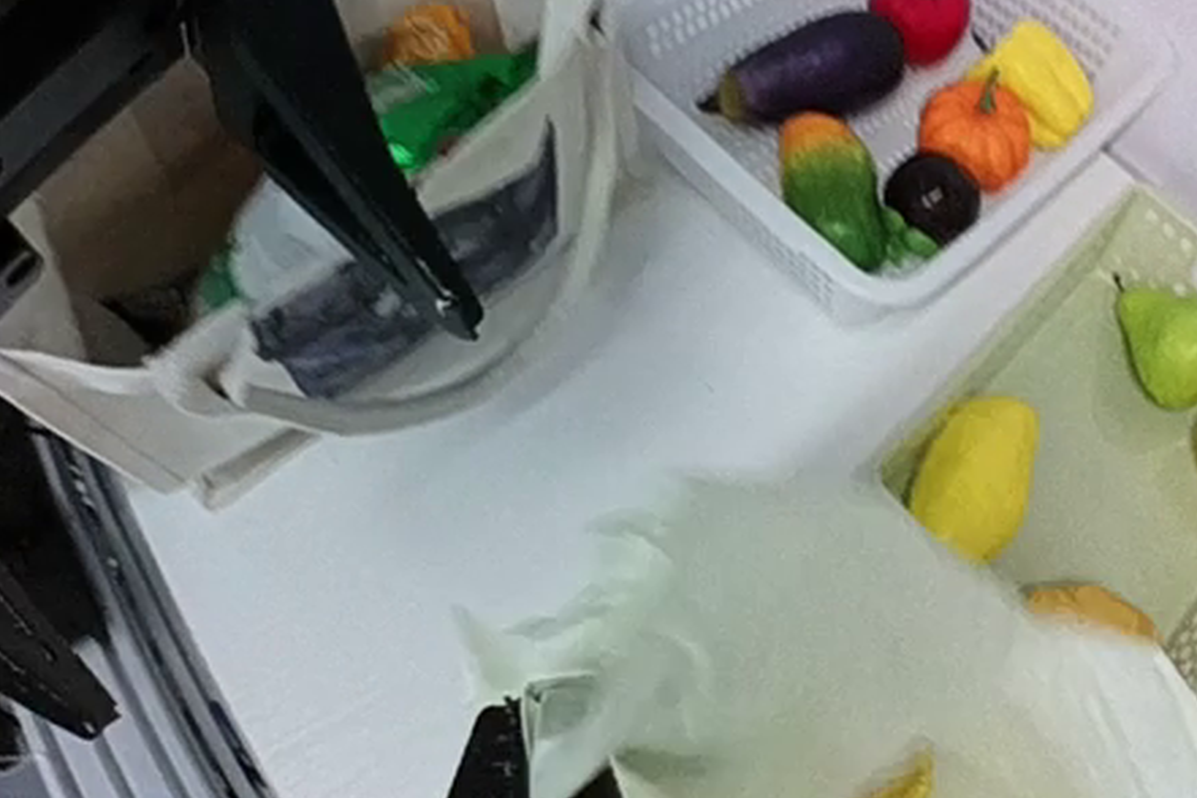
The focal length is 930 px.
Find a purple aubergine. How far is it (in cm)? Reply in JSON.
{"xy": [837, 63], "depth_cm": 59.4}
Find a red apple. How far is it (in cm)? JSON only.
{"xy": [926, 1], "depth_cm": 62.1}
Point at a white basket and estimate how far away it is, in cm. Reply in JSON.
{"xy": [698, 23], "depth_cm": 62.0}
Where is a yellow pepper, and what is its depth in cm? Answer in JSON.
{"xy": [1035, 63], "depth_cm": 58.1}
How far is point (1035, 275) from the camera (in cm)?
56.5
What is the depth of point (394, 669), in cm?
46.3
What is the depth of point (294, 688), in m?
0.459
